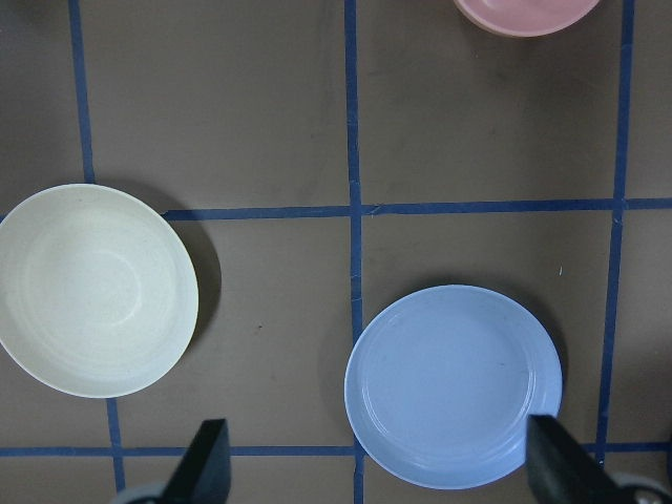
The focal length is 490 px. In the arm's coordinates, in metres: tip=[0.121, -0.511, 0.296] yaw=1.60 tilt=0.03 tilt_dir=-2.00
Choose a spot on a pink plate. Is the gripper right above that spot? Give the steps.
Pink plate: pixel (515, 18)
Where the gripper would land: (361, 281)
Error right in the picture ≈ 0.135 m
Error up in the picture ≈ 0.226 m
Picture right, in the arm's axes = (cos(yaw), sin(yaw)) = (cos(1.60), sin(1.60)) = (-0.029, 1.000)
Picture up, in the arm's axes = (-sin(yaw), cos(yaw)) = (-1.000, -0.029)
Move = error right * picture right + error up * picture up = 0.135 * (-0.029, 1.000) + 0.226 * (-1.000, -0.029) = (-0.230, 0.128) m
New position = tip + move = (0.121, -0.511) + (-0.230, 0.128) = (-0.109, -0.383) m
Distance to move = sqrt((-0.230)^2 + 0.128^2) = 0.263 m
Lined up (within 0.02 m)? 0.263 >= 0.02, so no
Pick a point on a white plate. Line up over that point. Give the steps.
White plate: pixel (452, 368)
Where the gripper would land: (361, 281)
Error right in the picture ≈ 0.086 m
Error up in the picture ≈ -0.087 m
Picture right, in the arm's axes = (cos(yaw), sin(yaw)) = (cos(1.60), sin(1.60)) = (-0.029, 1.000)
Picture up, in the arm's axes = (-sin(yaw), cos(yaw)) = (-1.000, -0.029)
Move = error right * picture right + error up * picture up = 0.086 * (-0.029, 1.000) + (-0.087) * (-1.000, -0.029) = (0.085, 0.089) m
New position = tip + move = (0.121, -0.511) + (0.085, 0.089) = (0.206, -0.422) m
Distance to move = sqrt(0.085^2 + 0.089^2) = 0.123 m
Lined up before moving (within 0.02 m)? 0.123 >= 0.02, so no
